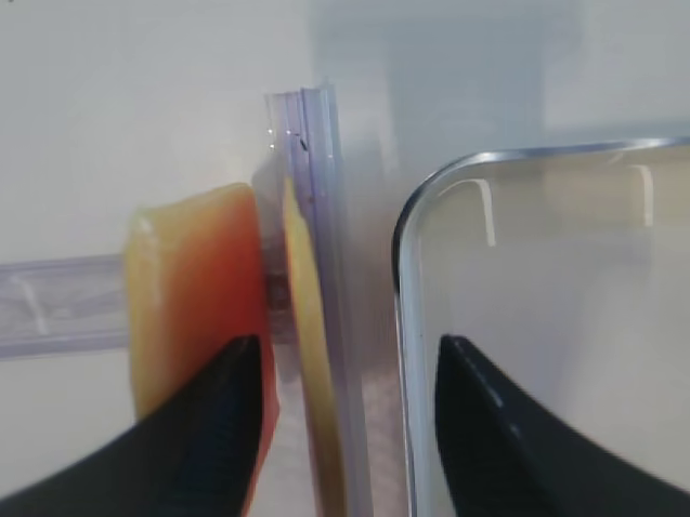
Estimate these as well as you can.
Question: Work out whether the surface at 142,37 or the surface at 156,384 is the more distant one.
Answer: surface at 142,37

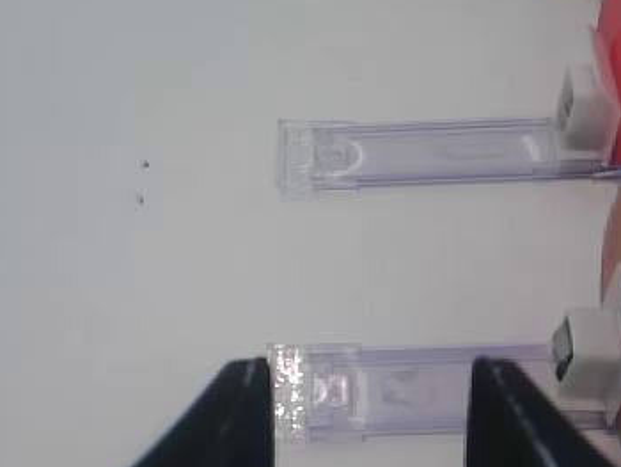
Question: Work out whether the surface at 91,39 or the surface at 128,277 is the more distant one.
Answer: surface at 91,39

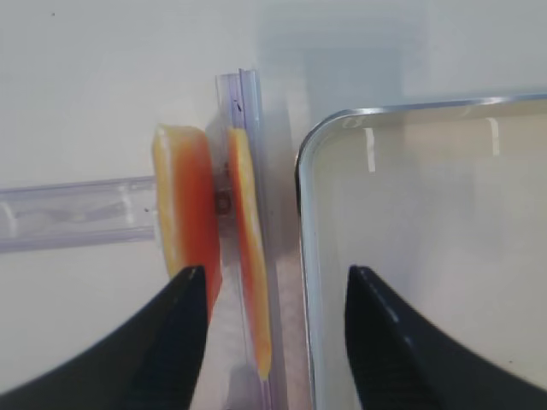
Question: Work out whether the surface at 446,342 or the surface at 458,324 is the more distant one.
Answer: surface at 458,324

